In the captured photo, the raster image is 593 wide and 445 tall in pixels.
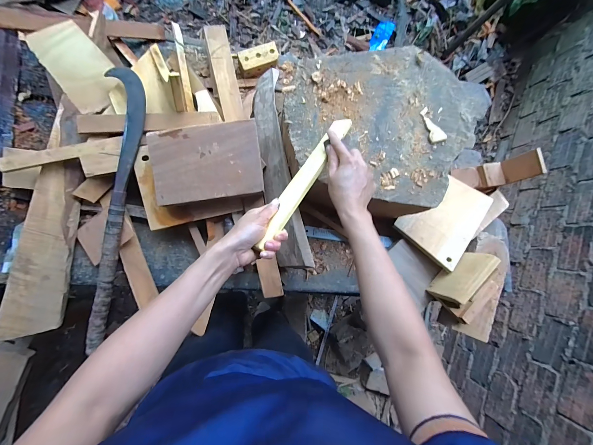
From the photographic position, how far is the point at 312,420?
205 millimetres

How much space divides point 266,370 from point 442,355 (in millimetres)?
1391

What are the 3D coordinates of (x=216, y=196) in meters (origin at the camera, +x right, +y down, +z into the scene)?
(-0.175, -0.057, 0.558)

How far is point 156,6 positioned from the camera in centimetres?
124.7

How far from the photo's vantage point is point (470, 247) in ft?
2.368

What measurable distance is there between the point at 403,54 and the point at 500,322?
3.934 feet

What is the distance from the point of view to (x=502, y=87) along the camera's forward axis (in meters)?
1.480

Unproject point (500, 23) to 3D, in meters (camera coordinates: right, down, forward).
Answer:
(1.116, -1.086, 1.403)

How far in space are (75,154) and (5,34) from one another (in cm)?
38.4

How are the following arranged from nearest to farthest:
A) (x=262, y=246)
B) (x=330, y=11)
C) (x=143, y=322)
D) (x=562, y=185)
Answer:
(x=143, y=322), (x=262, y=246), (x=562, y=185), (x=330, y=11)

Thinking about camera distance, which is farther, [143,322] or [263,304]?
[263,304]

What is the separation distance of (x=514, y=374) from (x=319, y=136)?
1.238 metres

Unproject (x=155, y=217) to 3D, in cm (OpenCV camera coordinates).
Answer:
(-32.3, -1.1, 58.8)

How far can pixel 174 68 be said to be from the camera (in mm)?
659

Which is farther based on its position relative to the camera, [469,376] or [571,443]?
[469,376]

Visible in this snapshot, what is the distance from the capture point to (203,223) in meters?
0.625

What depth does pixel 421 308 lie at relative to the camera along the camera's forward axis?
66.7 cm

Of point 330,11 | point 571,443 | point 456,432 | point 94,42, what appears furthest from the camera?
point 330,11

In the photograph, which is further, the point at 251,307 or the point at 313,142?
the point at 251,307

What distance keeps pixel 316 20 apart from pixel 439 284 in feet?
4.651

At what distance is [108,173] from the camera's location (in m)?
0.576

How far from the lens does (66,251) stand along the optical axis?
0.594 m

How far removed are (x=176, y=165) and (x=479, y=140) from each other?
1.668 metres
